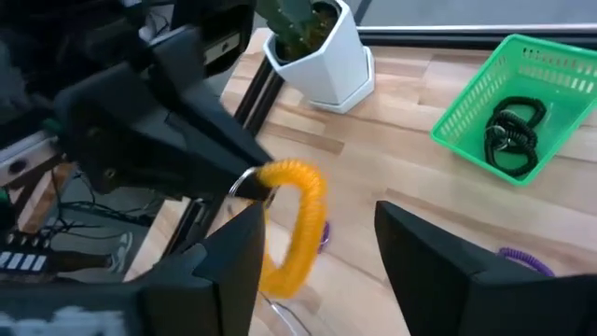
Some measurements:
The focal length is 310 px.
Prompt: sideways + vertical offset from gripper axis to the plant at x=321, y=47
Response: It's 2.1 centimetres right and 6.3 centimetres up.

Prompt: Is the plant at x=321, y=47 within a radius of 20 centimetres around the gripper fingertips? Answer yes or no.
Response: no

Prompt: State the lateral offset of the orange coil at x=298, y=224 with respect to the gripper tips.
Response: Something like 1.0 centimetres left.

